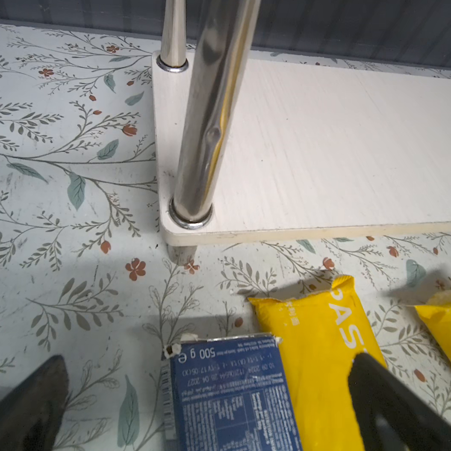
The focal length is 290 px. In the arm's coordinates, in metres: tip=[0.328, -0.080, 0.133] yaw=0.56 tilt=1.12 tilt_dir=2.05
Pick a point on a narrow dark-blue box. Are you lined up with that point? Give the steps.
Narrow dark-blue box: pixel (233, 398)
Going straight down, the gripper lands at: (182, 396)
Error right in the picture ~ 0.029 m
Error up in the picture ~ -0.001 m
Picture right, in the arm's axes = (cos(yaw), sin(yaw)) = (cos(0.56), sin(0.56)) = (0.847, 0.531)
Picture up, in the arm's axes = (-sin(yaw), cos(yaw)) = (-0.531, 0.847)
Move = error right * picture right + error up * picture up = 0.029 * (0.847, 0.531) + (-0.001) * (-0.531, 0.847) = (0.025, 0.015) m
Goal = tip + move = (0.328, -0.080) + (0.025, 0.015) = (0.353, -0.065) m
Length of the move = sqrt(0.025**2 + 0.015**2) = 0.029 m
Lined up (within 0.02 m)? 0.029 >= 0.02, so no
